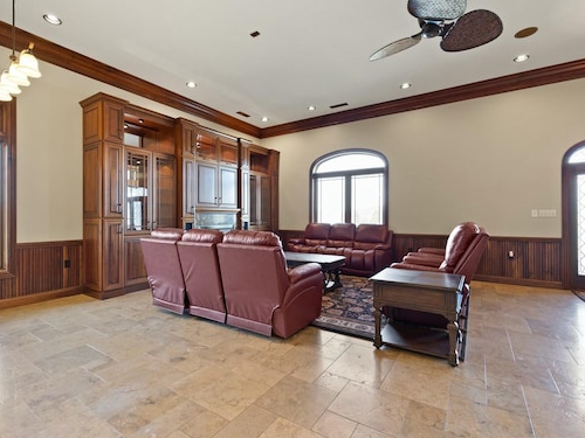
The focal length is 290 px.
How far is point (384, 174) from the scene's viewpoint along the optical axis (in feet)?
21.3

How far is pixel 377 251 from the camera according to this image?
227 inches

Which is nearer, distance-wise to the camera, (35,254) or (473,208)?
(35,254)

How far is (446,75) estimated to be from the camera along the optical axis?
504 centimetres

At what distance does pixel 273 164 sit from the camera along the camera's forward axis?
7756mm

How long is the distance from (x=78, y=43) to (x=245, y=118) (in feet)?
12.4

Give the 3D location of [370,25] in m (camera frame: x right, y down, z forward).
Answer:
(0.94, -2.37, 3.65)

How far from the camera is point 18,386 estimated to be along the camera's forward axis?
195 centimetres

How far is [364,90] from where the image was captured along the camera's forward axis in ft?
18.4

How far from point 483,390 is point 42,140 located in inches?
223

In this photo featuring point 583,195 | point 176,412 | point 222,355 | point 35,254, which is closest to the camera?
point 176,412

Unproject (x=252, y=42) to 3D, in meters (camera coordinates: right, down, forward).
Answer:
(-0.56, -2.39, 3.94)

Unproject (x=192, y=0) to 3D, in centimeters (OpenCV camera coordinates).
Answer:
(-109, -235, 309)

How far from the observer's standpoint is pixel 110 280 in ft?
13.6

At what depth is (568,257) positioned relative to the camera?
4944mm

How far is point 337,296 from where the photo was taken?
14.4 feet

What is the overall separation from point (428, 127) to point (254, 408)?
19.3 feet

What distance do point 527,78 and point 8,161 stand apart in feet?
25.8

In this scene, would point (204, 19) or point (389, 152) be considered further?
point (389, 152)

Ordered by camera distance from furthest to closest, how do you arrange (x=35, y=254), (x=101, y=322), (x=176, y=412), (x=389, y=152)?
(x=389, y=152)
(x=35, y=254)
(x=101, y=322)
(x=176, y=412)

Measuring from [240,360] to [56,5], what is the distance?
4168 millimetres

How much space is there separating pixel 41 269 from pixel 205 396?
11.9 ft

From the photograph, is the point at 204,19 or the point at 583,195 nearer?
the point at 204,19
